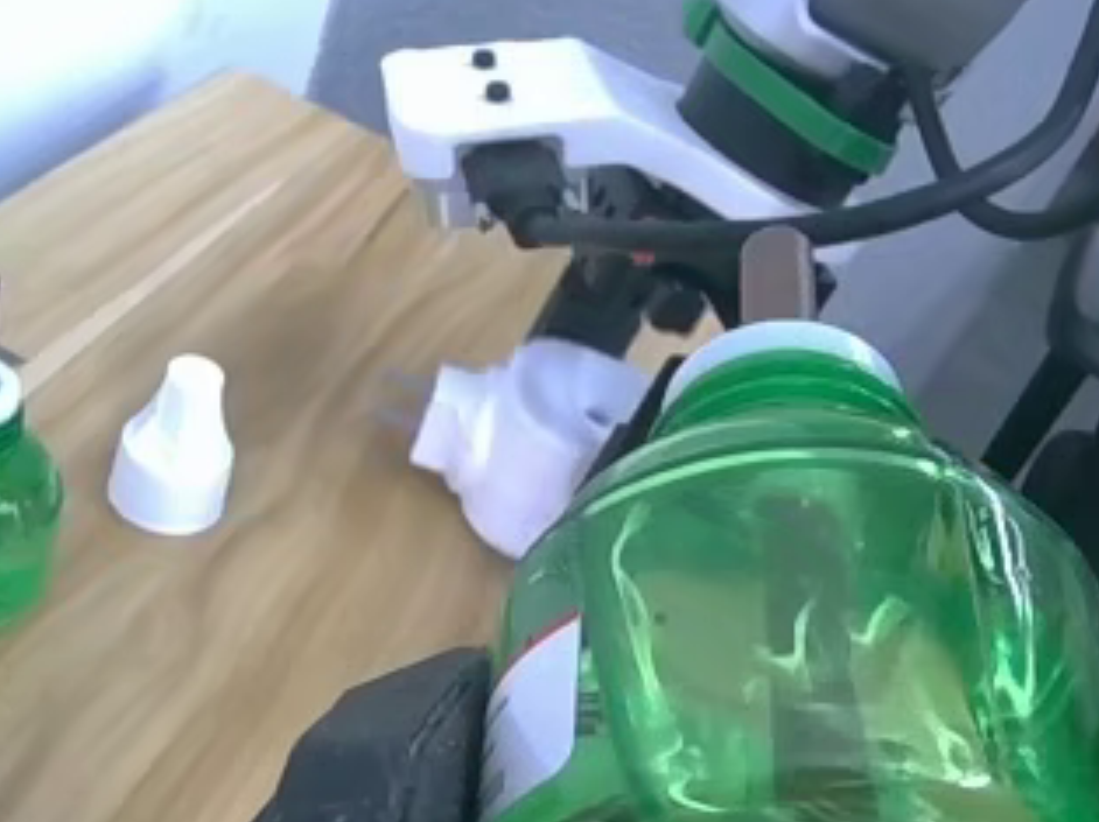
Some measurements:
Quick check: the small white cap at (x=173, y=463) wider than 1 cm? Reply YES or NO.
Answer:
YES
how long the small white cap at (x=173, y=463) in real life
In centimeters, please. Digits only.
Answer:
4.3
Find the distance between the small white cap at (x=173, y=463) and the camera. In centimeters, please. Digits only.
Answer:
32.7
